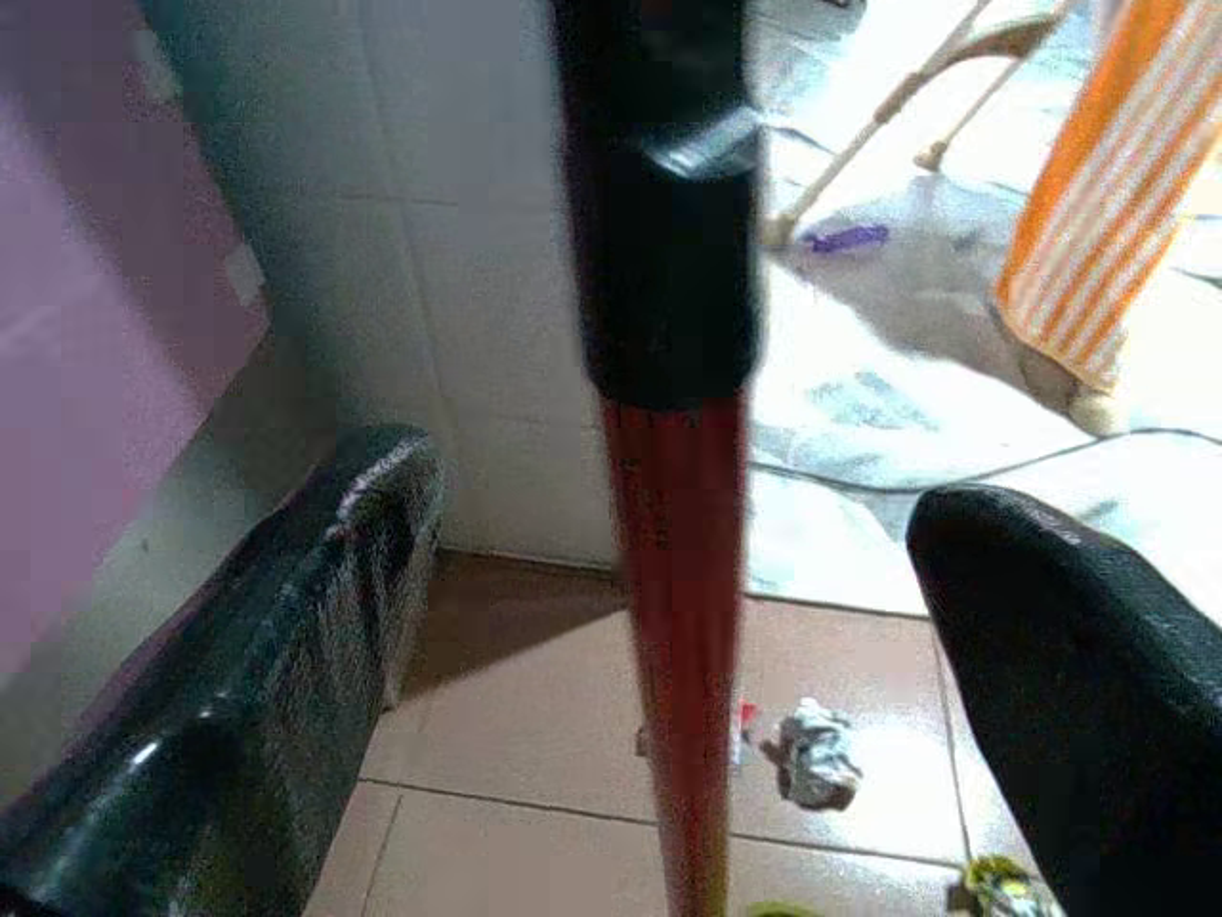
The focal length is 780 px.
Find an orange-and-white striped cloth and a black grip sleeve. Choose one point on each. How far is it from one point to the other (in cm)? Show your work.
Orange-and-white striped cloth: pixel (1127, 191), depth ≈ 102.7 cm
Black grip sleeve: pixel (669, 383), depth ≈ 8.1 cm
Offset across the image ≈ 76.0 cm
Depth offset = 102.7 − 8.1 = 94.6 cm
Straight-line distance = √(offset across the image² + depth offset²) = √(76.0² + 94.6²) = 121.3 cm
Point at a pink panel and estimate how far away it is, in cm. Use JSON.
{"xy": [96, 383], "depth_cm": 43.8}
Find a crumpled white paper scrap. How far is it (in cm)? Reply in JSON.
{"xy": [820, 751], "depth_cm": 80.8}
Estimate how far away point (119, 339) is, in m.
0.454
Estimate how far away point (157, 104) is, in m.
0.471
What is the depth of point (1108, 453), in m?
1.125
